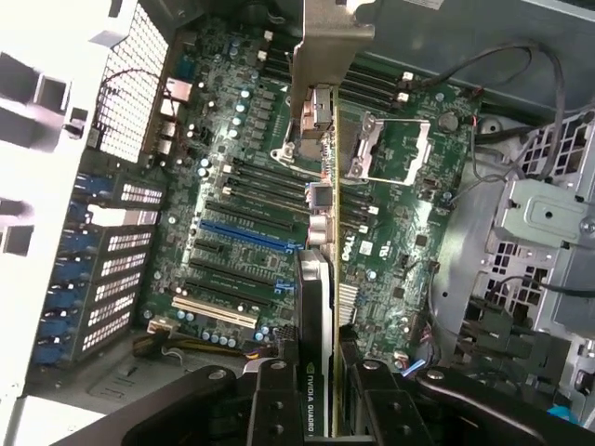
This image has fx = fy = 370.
**Estimate the distance from the camera to the gpu at [314, 279].**
5.5 in.

**What is the Euclidean distance between the gpu at [314, 279] and the point at [414, 311]?**
10.8 in.

**Ranking the point at [470, 134] and the point at [61, 338] by distance from the camera, which comes out farther?**
The point at [470, 134].

**Measure how far the point at [325, 369] and the point at [530, 427] are from each other.**
2.7 in.

**The point at [325, 369] or the point at [414, 311], which one's closer?**
The point at [325, 369].

